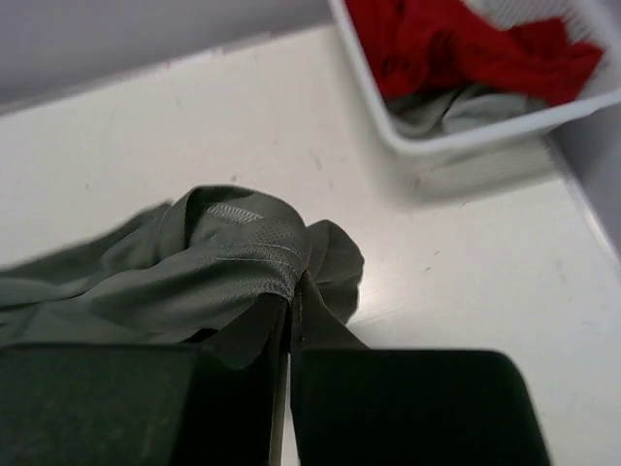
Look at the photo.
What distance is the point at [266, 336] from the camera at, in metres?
~0.084 m

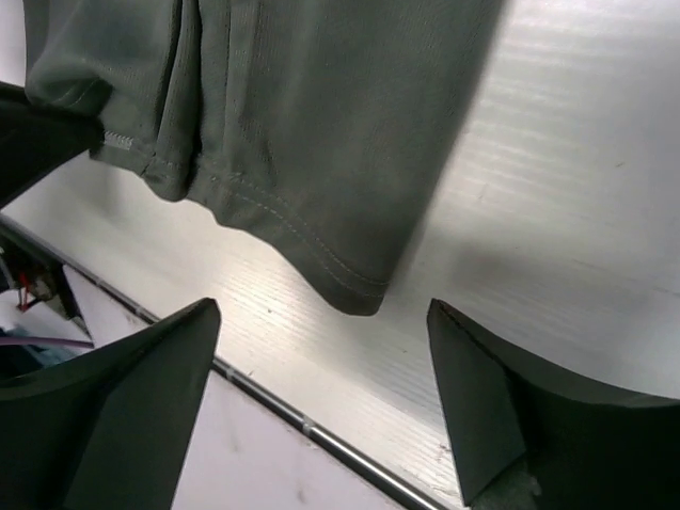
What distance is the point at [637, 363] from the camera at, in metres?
~0.124 m

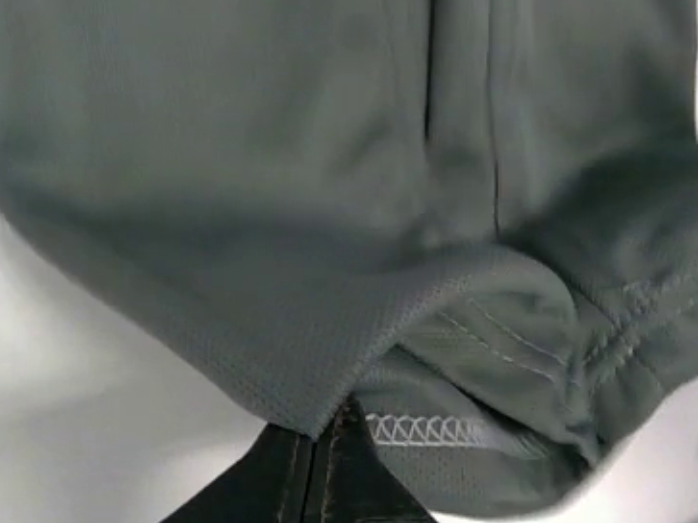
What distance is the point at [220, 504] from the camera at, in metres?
~0.088 m

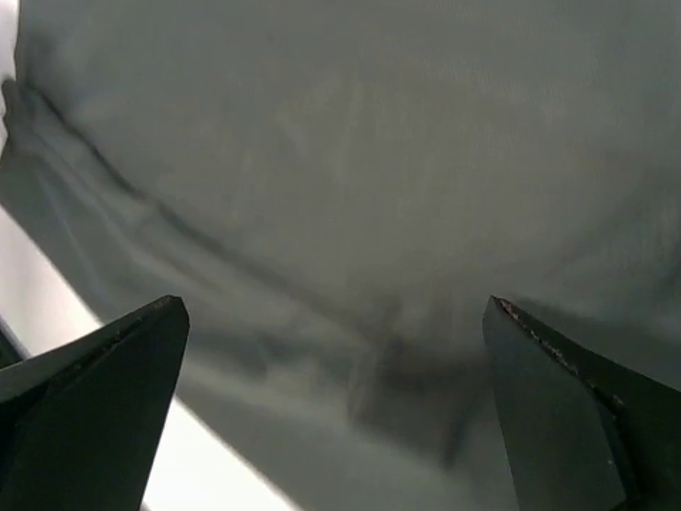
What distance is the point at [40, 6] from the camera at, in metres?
~0.385 m

